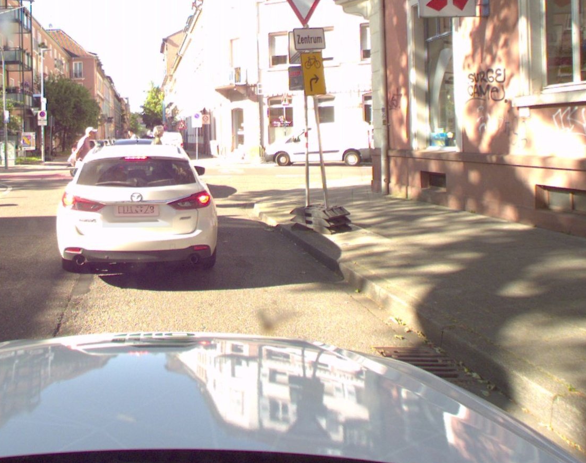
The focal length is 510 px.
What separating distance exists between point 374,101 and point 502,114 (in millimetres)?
3815

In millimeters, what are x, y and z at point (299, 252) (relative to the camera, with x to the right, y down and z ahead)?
(2, 263, 7285)

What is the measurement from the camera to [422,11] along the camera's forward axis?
7.78 metres

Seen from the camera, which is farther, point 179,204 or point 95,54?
point 95,54

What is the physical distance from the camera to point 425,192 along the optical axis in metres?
10.0

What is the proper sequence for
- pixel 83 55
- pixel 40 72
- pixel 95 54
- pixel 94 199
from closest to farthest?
pixel 94 199
pixel 40 72
pixel 83 55
pixel 95 54

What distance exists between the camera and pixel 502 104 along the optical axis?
26.3ft

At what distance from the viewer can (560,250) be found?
6.36m

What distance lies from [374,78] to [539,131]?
455cm

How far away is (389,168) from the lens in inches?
443

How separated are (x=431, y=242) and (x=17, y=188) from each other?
39.2 feet

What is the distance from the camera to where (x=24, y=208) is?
33.1 ft

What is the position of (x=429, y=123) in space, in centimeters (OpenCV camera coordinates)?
(236, -199, 1027)

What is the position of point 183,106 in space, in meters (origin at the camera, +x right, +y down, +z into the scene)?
(-13.23, -14.75, 60.36)

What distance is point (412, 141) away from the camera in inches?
410

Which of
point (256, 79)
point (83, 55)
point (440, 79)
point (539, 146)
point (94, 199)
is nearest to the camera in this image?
point (94, 199)

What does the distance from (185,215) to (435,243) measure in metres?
3.17

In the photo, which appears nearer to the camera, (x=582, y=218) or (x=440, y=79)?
(x=582, y=218)

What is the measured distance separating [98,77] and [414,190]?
7030cm

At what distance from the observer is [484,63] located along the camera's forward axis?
8232mm

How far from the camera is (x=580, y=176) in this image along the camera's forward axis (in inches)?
272

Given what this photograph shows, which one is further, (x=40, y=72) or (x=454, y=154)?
(x=40, y=72)

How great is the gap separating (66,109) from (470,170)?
121 feet
